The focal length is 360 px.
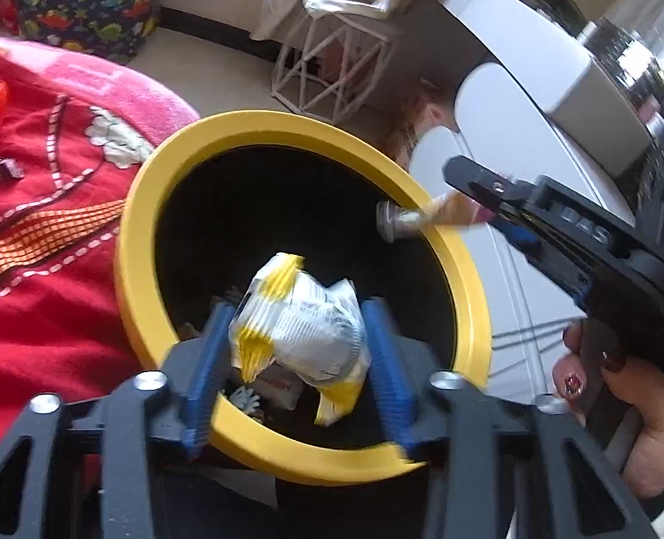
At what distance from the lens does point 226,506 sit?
0.552 ft

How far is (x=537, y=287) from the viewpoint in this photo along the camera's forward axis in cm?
46.9

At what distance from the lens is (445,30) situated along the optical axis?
1128 mm

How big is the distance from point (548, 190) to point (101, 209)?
0.778 feet

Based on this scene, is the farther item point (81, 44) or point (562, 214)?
point (81, 44)

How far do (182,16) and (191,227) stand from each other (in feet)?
4.502

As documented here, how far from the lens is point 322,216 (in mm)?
343

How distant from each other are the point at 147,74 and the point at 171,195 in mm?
1100

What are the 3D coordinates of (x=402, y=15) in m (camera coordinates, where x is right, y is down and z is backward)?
(0.261, -0.839, -0.985)

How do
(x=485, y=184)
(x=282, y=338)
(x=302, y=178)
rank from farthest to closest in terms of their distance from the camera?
(x=302, y=178), (x=485, y=184), (x=282, y=338)

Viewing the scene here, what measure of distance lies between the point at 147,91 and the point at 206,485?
0.327m

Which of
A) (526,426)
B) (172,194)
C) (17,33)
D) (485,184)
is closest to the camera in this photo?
(526,426)

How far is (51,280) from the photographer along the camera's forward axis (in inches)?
6.03

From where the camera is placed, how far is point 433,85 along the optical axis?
118.2 centimetres

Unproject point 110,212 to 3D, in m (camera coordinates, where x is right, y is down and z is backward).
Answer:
(-0.136, -0.033, -0.192)

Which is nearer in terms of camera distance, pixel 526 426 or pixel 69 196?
pixel 526 426

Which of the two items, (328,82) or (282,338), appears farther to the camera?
(328,82)

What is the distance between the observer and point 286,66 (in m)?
1.219

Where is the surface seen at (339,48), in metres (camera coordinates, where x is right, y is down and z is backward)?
(0.042, -0.753, -1.083)

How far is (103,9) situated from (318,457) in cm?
119.2

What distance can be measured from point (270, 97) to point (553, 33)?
0.988 meters

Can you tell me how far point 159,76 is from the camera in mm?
989

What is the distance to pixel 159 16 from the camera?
105.4 centimetres
